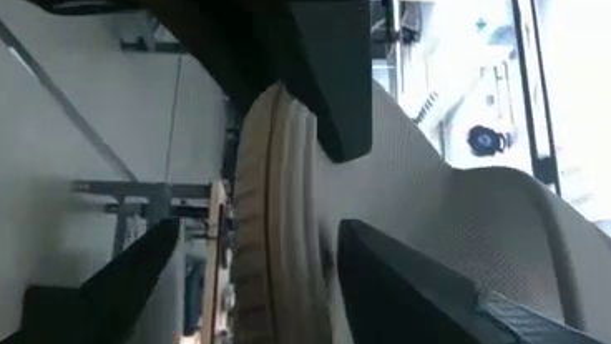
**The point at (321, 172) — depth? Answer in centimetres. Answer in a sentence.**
The point at (321, 172) appears at a camera distance of 12 cm.

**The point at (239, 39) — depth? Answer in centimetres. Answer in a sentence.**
The point at (239, 39) appears at a camera distance of 13 cm.

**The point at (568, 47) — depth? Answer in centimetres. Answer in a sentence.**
The point at (568, 47) appears at a camera distance of 280 cm.

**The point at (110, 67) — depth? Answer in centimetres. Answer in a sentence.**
The point at (110, 67) appears at a camera distance of 327 cm.

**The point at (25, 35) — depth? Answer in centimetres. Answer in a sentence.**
The point at (25, 35) appears at a camera distance of 222 cm.

